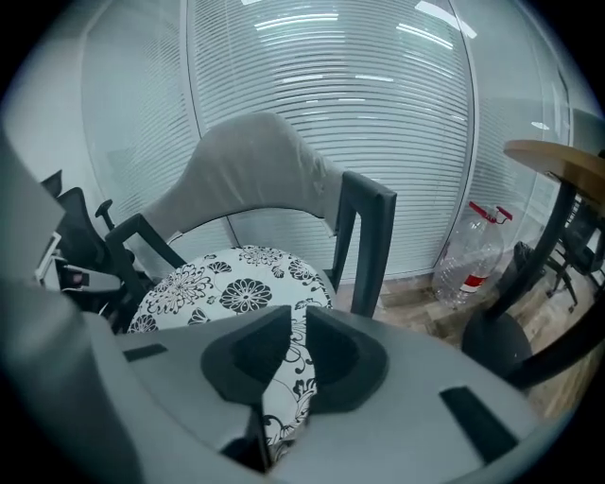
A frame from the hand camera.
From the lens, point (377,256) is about 11.5 centimetres away.
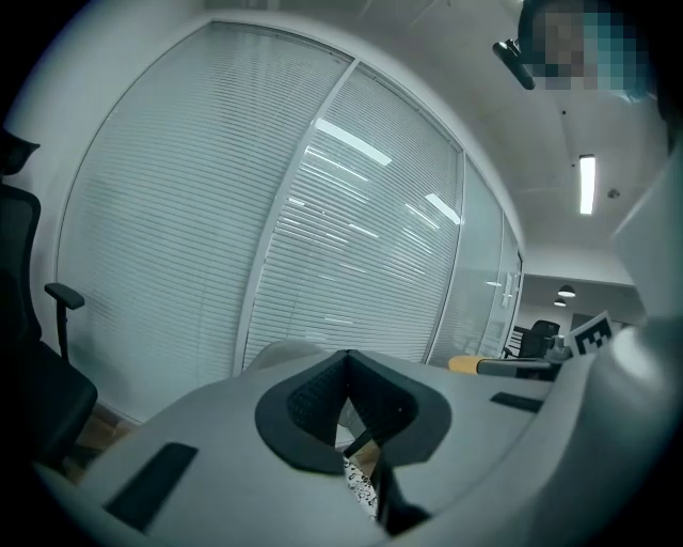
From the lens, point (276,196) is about 50.8 centimetres away.
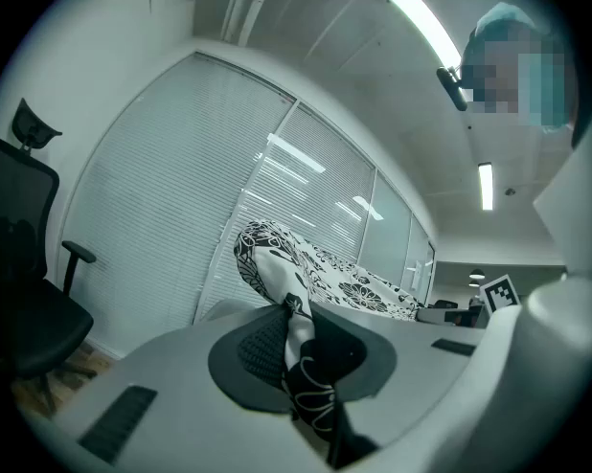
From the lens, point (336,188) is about 60.8 centimetres away.
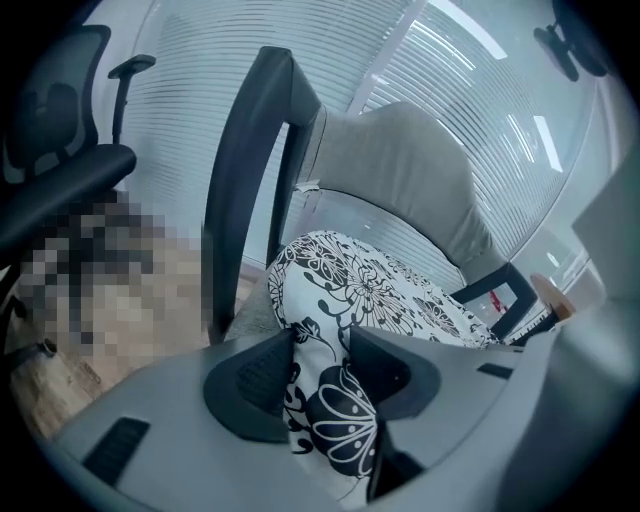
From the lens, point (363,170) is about 25.6 centimetres away.
